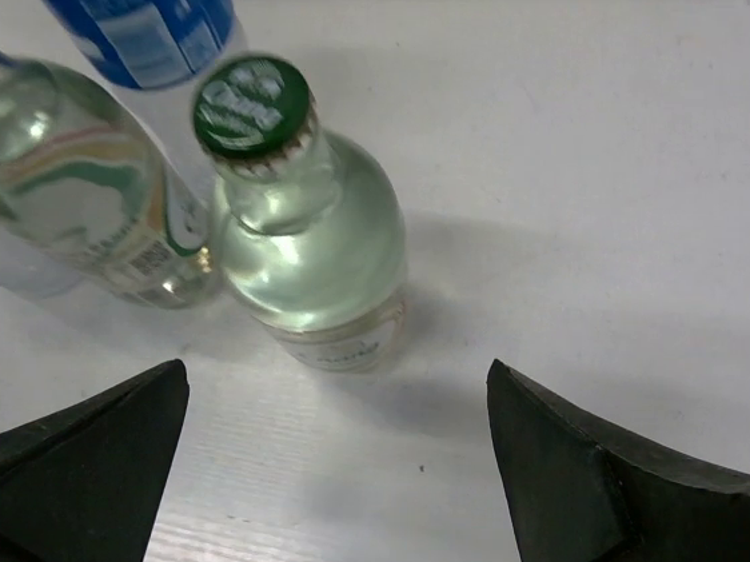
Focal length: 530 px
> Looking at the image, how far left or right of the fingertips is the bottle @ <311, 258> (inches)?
0.3 left
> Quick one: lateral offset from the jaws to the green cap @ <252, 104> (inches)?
0.6 left
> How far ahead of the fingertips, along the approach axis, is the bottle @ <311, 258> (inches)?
1.0
